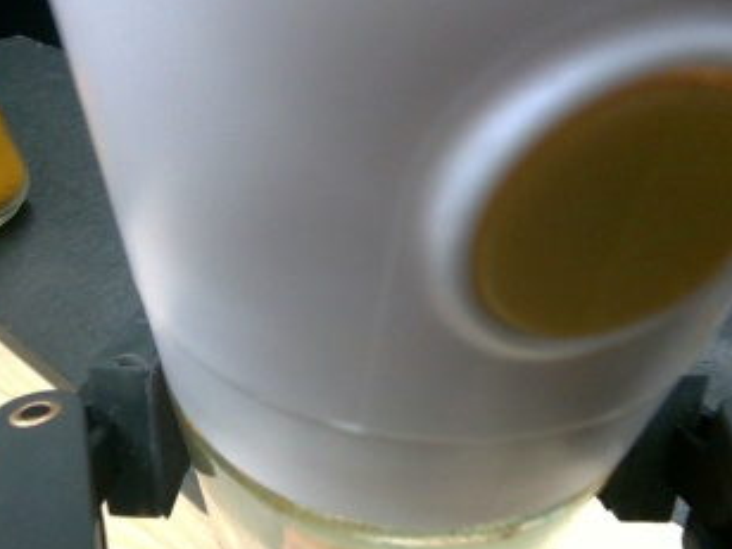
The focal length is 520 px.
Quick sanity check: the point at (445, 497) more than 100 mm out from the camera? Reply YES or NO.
NO

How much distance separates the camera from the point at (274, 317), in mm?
~48 mm

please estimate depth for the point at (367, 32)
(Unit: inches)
~1.3 in

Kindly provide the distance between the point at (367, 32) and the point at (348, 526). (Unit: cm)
~5.9 cm

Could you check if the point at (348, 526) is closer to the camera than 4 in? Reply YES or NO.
YES

